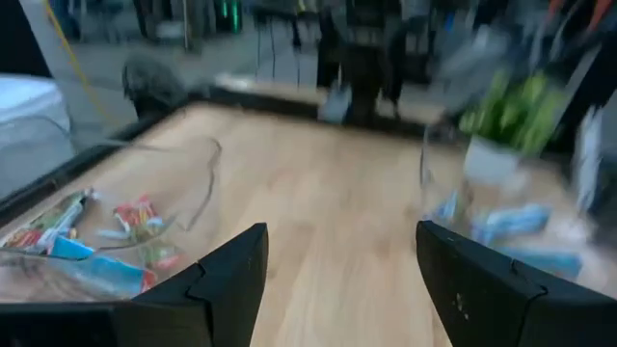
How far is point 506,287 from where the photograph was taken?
6.2cm

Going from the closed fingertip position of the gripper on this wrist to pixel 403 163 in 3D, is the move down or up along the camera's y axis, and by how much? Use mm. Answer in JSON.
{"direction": "up", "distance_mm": 43}

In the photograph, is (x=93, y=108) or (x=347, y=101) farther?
(x=93, y=108)

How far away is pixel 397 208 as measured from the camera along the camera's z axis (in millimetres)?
443

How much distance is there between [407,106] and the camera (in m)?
0.713

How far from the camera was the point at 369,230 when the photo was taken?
40.3 centimetres

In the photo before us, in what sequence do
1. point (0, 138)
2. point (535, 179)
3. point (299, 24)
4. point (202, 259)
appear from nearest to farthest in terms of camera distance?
point (202, 259) → point (299, 24) → point (535, 179) → point (0, 138)

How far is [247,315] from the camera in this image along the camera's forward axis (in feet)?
0.270

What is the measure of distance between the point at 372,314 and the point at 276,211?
18.1 centimetres

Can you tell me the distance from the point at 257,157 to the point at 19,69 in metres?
2.323

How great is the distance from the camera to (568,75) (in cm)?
47.1

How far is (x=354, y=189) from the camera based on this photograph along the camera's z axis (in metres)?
0.473

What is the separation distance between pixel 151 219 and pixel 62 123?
1.425 metres

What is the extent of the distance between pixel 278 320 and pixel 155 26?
4.464 metres

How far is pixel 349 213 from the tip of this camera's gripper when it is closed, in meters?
0.323

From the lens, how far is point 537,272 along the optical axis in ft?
0.220

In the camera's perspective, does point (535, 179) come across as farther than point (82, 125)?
No

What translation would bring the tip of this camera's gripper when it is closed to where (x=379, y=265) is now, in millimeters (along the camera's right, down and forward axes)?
(68, 83, 249)

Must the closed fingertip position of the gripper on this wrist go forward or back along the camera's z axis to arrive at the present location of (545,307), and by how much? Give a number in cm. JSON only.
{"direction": "back", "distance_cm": 5.6}

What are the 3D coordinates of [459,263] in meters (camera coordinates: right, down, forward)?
(0.037, 0.022, 0.078)

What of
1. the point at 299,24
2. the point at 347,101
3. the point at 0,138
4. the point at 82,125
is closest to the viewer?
the point at 299,24

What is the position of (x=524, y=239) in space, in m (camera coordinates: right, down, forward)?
(0.280, 0.082, 0.405)

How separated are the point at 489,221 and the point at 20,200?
0.603 m

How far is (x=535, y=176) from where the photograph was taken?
53.2cm

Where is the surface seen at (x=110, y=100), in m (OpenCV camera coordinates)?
(-1.579, -0.600, 2.435)

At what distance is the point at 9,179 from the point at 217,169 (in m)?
0.245

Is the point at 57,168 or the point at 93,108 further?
the point at 93,108
